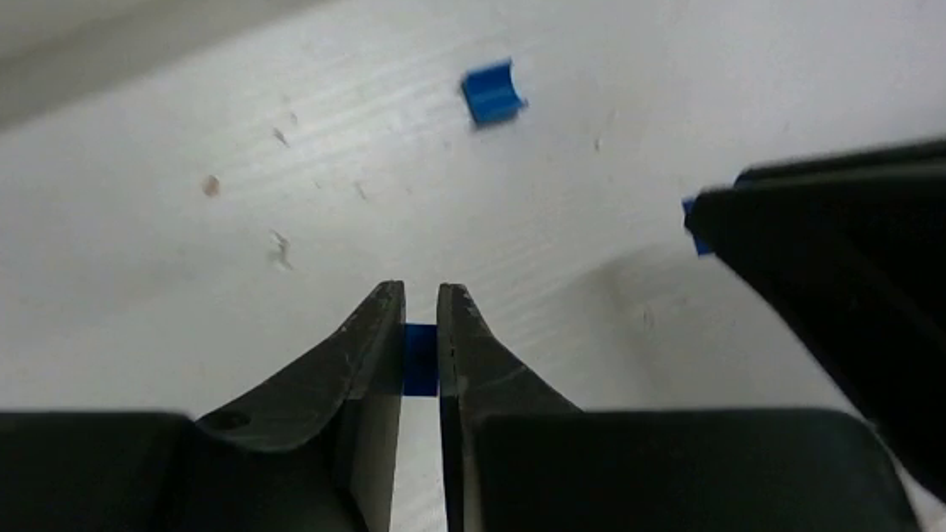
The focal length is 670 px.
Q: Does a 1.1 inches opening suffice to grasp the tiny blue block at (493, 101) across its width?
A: Yes
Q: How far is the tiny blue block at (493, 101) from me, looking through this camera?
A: 8.4 inches
